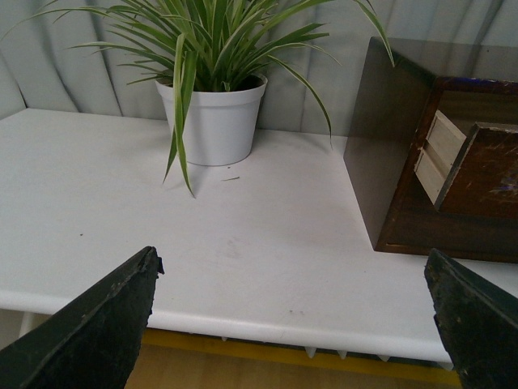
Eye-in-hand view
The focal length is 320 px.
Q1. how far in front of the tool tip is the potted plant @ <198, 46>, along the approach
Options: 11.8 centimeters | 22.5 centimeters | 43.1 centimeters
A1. 43.1 centimeters

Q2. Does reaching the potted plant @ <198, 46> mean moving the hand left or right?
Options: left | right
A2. left

